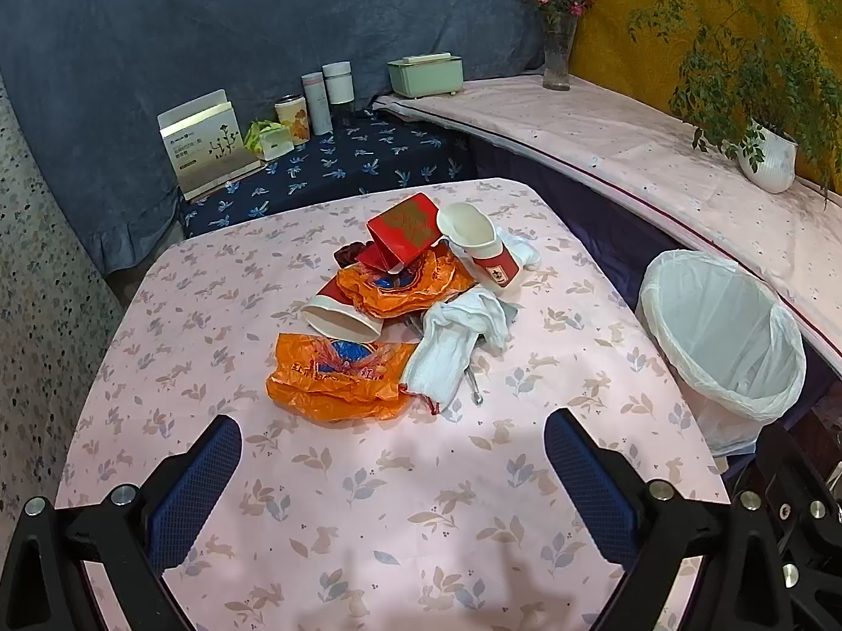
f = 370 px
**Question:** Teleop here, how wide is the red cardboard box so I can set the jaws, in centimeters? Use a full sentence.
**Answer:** The red cardboard box is approximately 5.5 centimeters in width.

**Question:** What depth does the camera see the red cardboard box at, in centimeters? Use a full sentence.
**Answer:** The range from the camera to the red cardboard box is 35.5 centimeters.

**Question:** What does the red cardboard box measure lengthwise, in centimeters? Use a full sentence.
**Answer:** The span of the red cardboard box along its longest direction is 9.8 centimeters.

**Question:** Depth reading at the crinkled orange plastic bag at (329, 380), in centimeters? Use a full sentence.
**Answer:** The camera sees the crinkled orange plastic bag at (329, 380) at a depth of 32.9 centimeters.

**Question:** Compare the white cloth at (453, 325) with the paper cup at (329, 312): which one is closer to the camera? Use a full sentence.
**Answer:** Between the paper cup at (329, 312) and the white cloth at (453, 325), the nearer to the camera turns out to be the white cloth.

